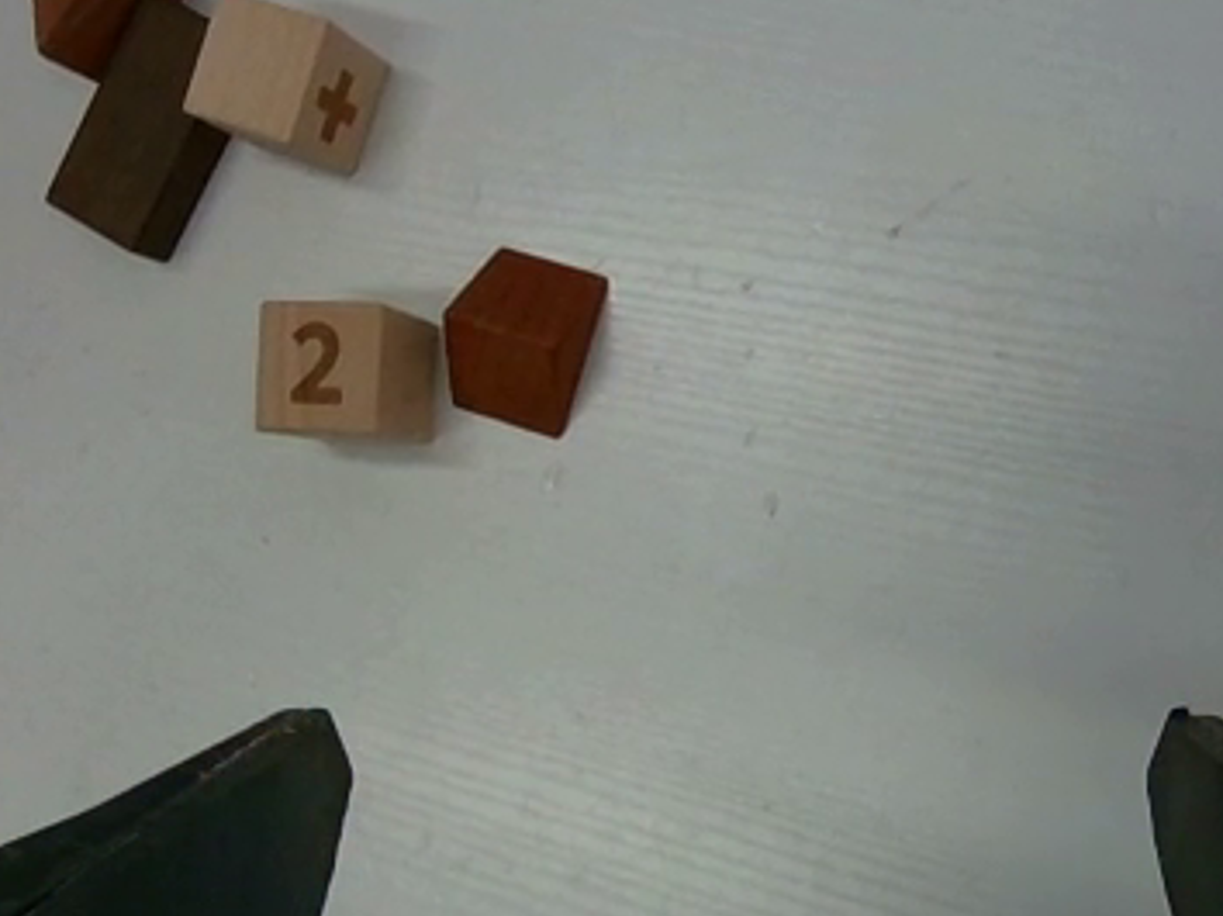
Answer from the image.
**Would the numbered cube at (x=347, y=368) be left of centre in a horizontally flipped copy of this image?**
no

**Suppose the image were accidentally flipped left-to-right. On which side of centre would the numbered cube at (x=347, y=368) then be, left or right?**
right

